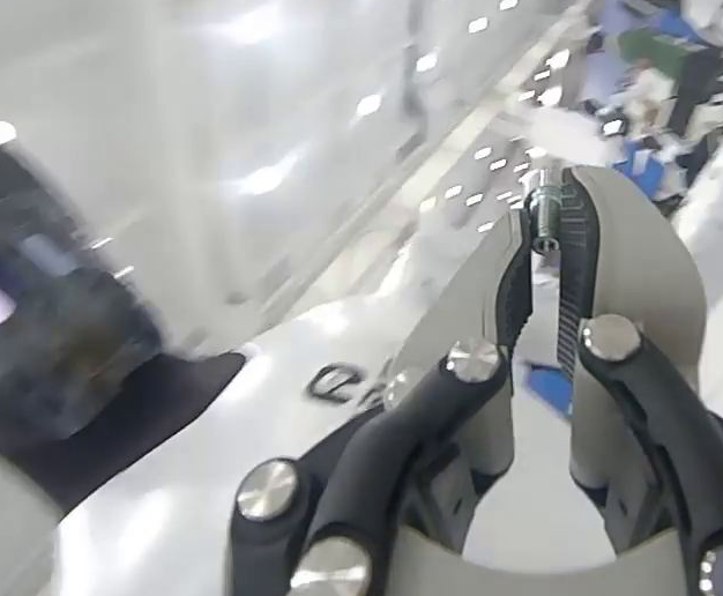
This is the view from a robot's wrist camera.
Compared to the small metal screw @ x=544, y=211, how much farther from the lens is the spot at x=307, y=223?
5.98 m.

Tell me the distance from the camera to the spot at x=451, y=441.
0.08 m.

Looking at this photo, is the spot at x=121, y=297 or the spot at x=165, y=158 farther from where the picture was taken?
The spot at x=165, y=158.

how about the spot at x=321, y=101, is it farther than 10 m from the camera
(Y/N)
N.

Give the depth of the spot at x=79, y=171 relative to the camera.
4.10 m.

